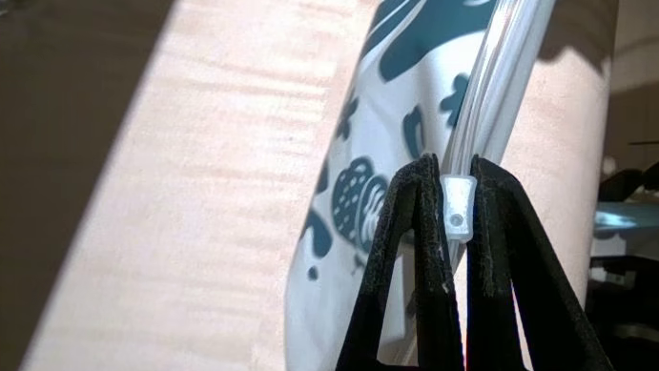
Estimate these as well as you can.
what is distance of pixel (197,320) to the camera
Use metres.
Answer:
Approximately 0.240m
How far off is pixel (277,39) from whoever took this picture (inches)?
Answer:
Approximately 11.1in
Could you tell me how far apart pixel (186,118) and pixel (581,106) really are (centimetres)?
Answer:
Approximately 17.5cm
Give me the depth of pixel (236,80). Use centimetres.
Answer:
Approximately 27.6cm
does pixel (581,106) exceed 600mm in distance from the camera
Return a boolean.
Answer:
False
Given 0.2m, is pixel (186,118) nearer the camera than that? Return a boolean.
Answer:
False
